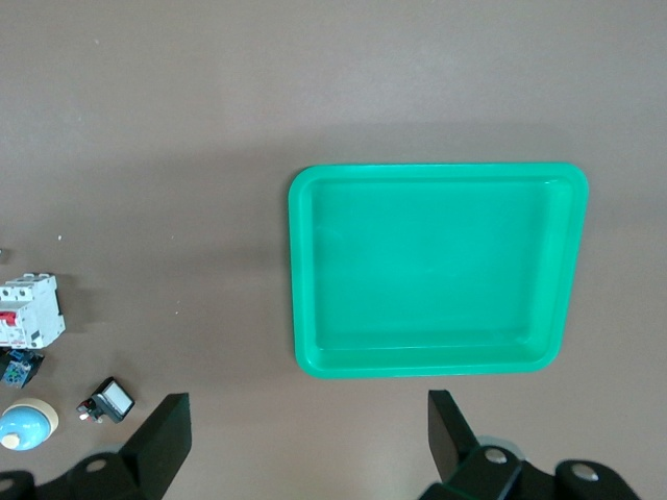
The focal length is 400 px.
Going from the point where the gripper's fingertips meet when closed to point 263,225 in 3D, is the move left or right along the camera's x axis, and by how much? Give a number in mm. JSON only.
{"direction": "left", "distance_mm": 74}

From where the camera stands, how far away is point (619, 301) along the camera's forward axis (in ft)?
1.692

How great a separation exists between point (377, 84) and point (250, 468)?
540 mm

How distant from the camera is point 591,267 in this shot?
0.500 metres

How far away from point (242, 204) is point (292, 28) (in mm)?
192

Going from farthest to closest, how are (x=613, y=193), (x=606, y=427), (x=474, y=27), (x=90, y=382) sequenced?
1. (x=606, y=427)
2. (x=90, y=382)
3. (x=613, y=193)
4. (x=474, y=27)

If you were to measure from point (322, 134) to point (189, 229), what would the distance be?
0.189 meters

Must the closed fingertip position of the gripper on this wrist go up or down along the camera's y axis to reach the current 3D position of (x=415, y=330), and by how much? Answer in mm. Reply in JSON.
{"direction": "down", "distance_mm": 42}

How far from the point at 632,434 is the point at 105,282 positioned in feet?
2.466

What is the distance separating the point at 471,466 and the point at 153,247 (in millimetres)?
452

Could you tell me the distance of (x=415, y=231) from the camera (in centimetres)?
47.9

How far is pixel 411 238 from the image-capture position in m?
0.481

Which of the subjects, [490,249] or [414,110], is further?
[490,249]

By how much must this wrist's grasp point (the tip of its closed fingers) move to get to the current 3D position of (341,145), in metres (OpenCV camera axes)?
(0.017, -0.177, 0.282)

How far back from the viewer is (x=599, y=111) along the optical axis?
44.3cm

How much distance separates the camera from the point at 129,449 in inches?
4.50

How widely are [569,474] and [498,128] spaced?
0.418 meters

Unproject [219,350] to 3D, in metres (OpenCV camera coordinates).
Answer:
(-0.150, 0.127, 0.518)

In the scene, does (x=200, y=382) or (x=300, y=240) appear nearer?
(x=300, y=240)

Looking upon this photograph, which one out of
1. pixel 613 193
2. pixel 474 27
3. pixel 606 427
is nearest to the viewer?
pixel 474 27

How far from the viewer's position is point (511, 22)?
413mm

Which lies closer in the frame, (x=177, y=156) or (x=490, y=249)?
(x=177, y=156)

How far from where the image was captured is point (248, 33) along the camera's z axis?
1.341 ft

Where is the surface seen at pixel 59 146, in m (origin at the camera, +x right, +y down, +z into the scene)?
(-0.301, -0.115, 0.436)

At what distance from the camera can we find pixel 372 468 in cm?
58.5

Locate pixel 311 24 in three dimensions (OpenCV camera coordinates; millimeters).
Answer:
(-25, -232, 408)

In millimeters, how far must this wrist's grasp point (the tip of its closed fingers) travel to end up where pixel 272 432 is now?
448
